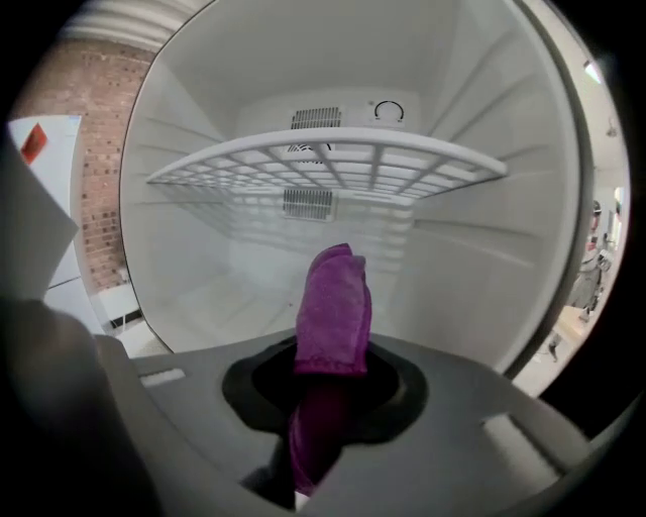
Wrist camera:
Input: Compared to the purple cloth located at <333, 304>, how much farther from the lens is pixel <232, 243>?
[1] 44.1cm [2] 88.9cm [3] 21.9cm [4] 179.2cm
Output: [3] 21.9cm
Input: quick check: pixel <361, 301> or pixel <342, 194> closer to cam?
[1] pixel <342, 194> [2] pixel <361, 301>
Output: [2] pixel <361, 301>
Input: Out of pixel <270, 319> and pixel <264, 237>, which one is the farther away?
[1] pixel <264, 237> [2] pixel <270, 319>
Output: [1] pixel <264, 237>
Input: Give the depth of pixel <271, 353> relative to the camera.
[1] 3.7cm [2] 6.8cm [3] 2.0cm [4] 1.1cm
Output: [2] 6.8cm
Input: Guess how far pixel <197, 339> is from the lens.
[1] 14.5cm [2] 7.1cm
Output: [1] 14.5cm
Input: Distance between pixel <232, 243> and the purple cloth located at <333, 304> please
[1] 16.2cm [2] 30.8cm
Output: [2] 30.8cm
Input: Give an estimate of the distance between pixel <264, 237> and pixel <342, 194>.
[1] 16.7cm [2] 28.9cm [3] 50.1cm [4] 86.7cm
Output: [1] 16.7cm
